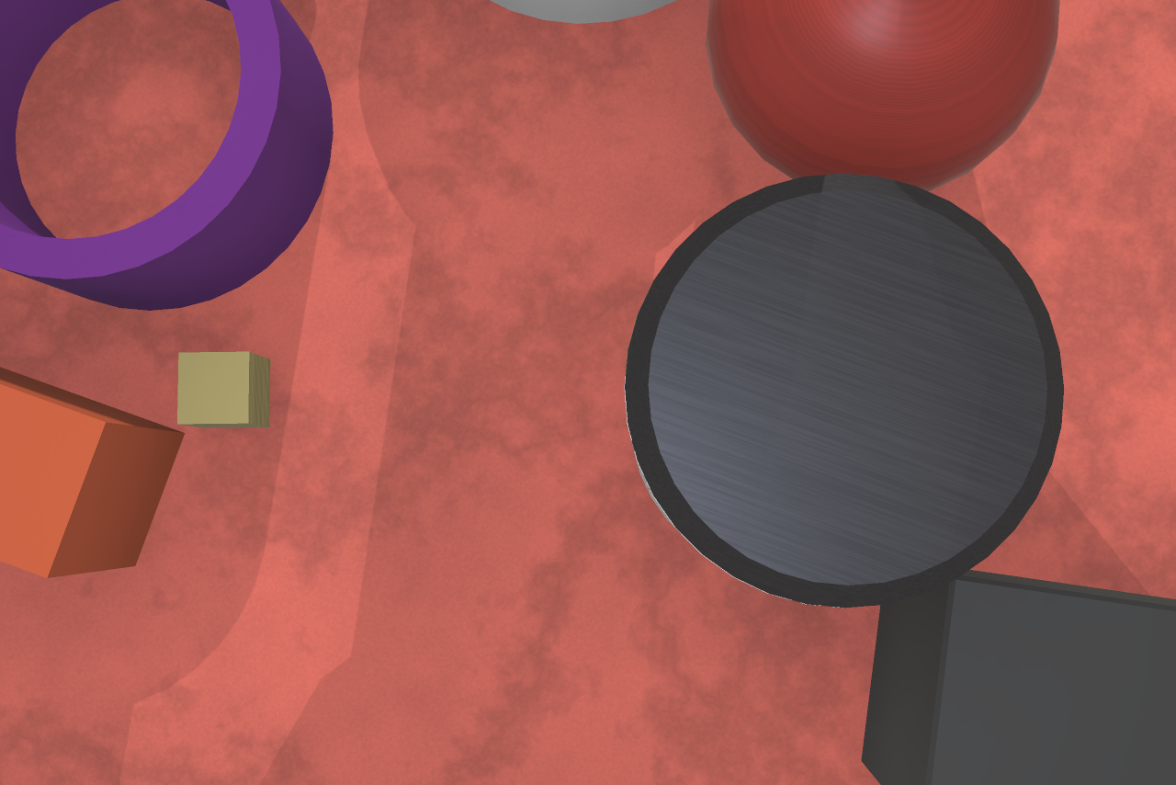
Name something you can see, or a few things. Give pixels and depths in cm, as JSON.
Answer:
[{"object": "block", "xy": [223, 390], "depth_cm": 31.0}]

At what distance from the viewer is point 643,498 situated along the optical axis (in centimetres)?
32.1

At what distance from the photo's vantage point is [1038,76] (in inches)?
10.73

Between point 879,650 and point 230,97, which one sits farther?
point 230,97

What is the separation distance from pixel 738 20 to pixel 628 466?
0.112 meters

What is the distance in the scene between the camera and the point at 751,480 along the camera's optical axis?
0.211 metres

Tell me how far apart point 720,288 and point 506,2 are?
14.4 centimetres

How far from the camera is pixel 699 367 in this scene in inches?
8.38

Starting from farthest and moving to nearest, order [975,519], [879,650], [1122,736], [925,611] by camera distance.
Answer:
1. [879,650]
2. [925,611]
3. [1122,736]
4. [975,519]

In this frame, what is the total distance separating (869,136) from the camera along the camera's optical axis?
0.267 m

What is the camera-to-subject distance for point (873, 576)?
0.209 metres

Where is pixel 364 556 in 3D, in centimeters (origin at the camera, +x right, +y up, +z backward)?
(-5.7, -4.2, -32.3)

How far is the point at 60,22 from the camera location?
1.094ft

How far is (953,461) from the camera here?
210 mm

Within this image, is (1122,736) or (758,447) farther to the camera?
(1122,736)

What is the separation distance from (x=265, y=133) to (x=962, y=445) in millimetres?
167

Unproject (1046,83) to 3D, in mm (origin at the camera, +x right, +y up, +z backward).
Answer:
(118, 79, -325)

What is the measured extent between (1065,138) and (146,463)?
0.244 m
